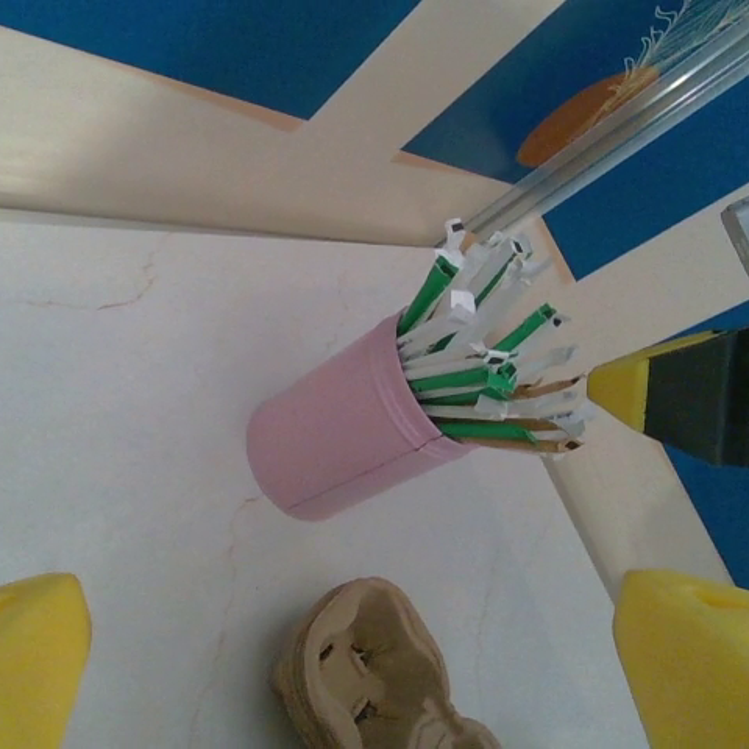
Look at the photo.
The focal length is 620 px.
1. The smooth pink tumbler: nearer than 0.2m to the end effector's fingertips?
No
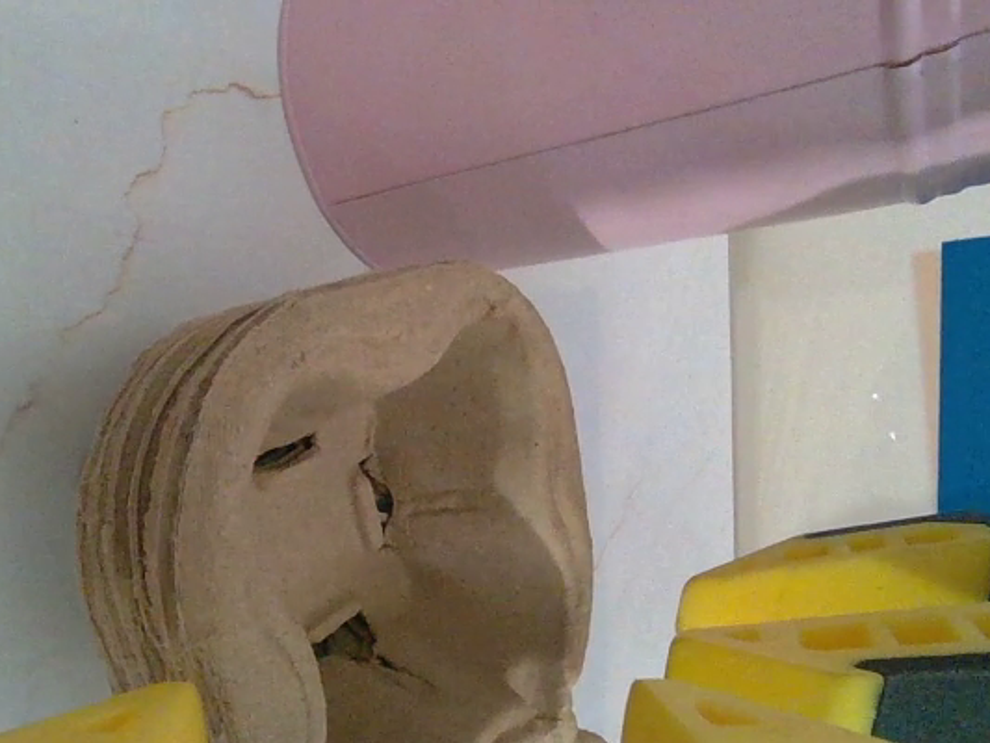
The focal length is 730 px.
2. The pink cup: nearer than 0.23m to the end effector's fingertips?
Yes
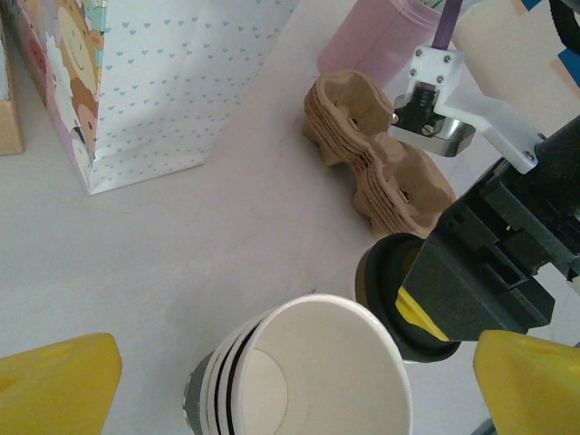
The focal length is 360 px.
3. The pink cup: nearer than 0.8m to the end effector's fingertips?
Yes
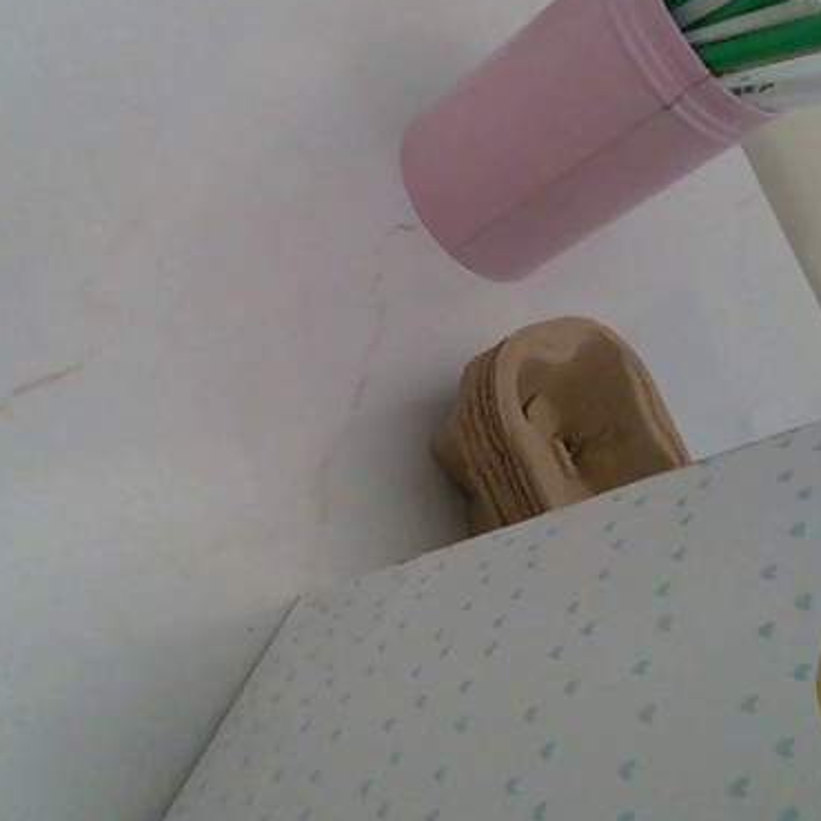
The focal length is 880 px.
4. The smooth pink tumbler: nearer than 0.2m to the end effector's fingertips?
No
